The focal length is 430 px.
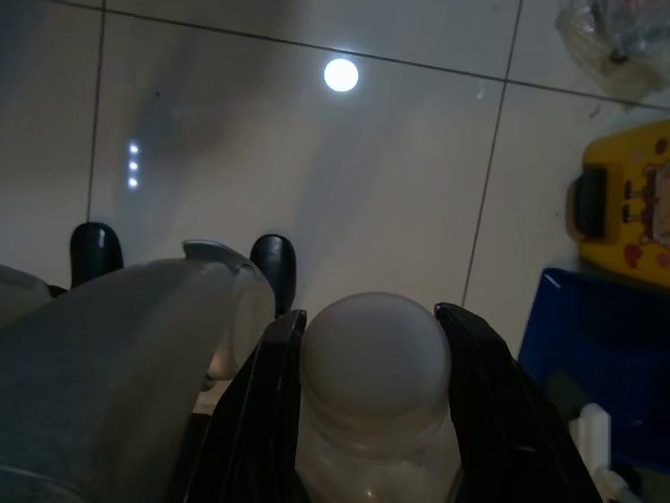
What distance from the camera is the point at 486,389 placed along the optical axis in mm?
76

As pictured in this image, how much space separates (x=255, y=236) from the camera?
23.49 inches

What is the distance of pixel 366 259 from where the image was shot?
610mm

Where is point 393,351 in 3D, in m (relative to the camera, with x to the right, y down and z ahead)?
(0.012, 0.022, 0.089)

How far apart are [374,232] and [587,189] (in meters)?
0.297

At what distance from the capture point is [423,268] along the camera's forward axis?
61.9 cm

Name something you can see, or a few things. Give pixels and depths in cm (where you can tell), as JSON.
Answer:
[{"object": "blue bin", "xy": [607, 357]}, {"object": "white cap", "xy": [374, 357], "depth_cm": 8.9}, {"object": "yellow toy", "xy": [629, 199], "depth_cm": 51.9}]

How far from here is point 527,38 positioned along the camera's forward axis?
1.901 ft

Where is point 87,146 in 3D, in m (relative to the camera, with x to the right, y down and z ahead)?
(-0.344, -0.138, 0.577)

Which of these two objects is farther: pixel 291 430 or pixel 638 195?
pixel 638 195

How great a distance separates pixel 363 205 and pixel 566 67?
1.107ft

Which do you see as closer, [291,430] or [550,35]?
[291,430]

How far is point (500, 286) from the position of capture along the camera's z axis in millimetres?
627

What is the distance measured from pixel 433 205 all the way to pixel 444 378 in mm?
542

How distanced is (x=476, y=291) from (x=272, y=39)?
45.8 centimetres

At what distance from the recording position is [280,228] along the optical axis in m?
0.597

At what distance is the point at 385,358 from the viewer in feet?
0.290
